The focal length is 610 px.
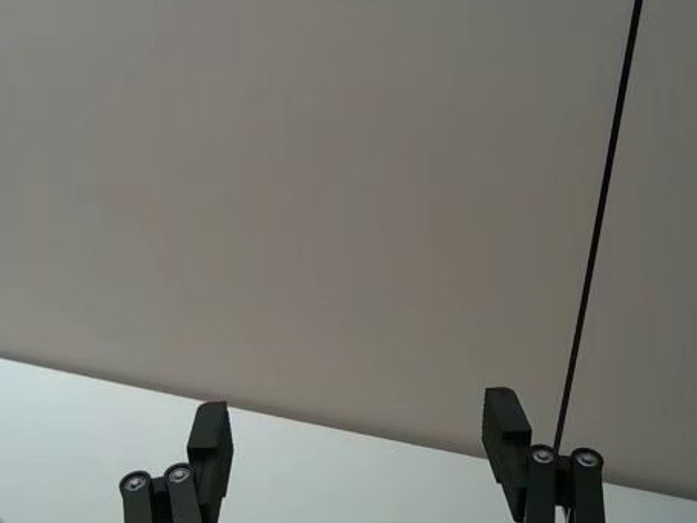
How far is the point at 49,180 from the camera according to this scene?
0.53 metres

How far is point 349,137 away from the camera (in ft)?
1.47

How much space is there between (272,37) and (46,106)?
213 millimetres

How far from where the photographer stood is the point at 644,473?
461 mm

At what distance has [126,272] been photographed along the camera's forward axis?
1.743 ft

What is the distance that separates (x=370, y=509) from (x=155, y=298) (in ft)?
0.84

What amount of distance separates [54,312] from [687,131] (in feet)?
1.78

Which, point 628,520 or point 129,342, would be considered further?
point 129,342

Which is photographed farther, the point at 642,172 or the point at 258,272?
the point at 258,272

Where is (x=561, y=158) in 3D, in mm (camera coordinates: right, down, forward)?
(147, -71, 417)

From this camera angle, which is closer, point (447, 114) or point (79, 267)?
point (447, 114)

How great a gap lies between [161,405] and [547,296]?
1.078ft

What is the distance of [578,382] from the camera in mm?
455

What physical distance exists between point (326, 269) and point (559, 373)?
0.20m

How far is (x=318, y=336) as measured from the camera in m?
0.50

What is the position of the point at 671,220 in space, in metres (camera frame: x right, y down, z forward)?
(0.221, -0.028, 0.410)

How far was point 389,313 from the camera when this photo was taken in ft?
1.57

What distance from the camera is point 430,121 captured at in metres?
0.43

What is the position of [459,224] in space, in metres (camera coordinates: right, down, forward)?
(0.082, -0.027, 0.446)

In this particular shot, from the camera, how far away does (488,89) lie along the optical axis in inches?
16.40

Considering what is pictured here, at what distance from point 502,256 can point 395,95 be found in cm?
14.1
